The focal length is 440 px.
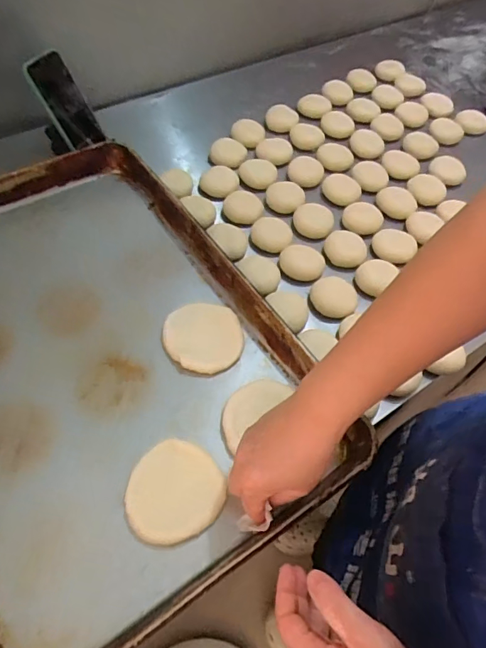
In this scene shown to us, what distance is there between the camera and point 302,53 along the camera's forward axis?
102.6 cm

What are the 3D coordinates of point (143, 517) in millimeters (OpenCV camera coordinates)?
(-97, 189, 434)

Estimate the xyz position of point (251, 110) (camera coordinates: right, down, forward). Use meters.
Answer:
(0.017, -0.438, 0.914)

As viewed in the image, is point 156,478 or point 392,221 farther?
point 392,221

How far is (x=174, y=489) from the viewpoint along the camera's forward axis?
0.453 metres

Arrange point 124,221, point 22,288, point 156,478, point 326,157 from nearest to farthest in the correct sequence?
point 156,478 < point 22,288 < point 124,221 < point 326,157

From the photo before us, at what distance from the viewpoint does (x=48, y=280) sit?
0.624 metres

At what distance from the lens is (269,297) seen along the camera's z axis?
628 millimetres

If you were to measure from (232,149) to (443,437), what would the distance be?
62.9 cm

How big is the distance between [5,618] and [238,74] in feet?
3.438

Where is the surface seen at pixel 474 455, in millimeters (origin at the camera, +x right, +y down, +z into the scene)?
(185, 105, 356)

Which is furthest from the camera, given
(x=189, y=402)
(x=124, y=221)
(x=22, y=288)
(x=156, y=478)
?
(x=124, y=221)

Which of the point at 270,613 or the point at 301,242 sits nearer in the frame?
the point at 301,242

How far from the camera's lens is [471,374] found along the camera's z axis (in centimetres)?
54.1

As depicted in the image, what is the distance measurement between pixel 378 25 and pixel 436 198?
2.191 ft

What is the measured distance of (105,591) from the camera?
41.1cm

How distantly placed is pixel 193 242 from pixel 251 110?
440mm

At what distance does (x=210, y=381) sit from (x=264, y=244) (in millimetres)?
270

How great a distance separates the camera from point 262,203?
0.761 m

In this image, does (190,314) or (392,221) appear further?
(392,221)

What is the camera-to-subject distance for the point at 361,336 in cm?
35.0

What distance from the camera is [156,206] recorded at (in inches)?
26.76

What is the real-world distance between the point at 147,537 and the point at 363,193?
2.116 ft
